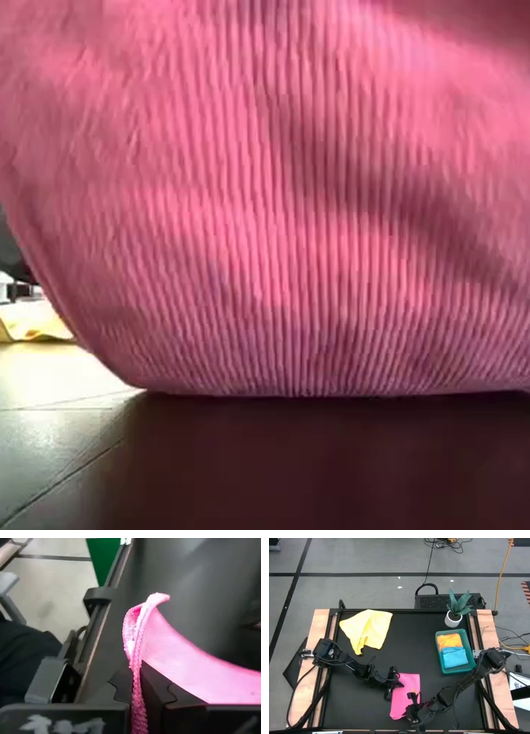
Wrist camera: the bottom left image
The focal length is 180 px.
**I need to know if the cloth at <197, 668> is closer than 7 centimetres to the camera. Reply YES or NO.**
NO

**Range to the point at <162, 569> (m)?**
About 0.296 metres from the camera.

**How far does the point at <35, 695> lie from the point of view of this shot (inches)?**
I'd say 5.5 inches.

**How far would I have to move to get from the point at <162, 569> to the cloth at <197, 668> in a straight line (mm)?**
Somewhere around 199 millimetres.

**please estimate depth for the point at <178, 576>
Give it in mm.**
Maybe 284 millimetres.

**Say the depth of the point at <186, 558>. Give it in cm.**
Estimated at 31.0 centimetres.

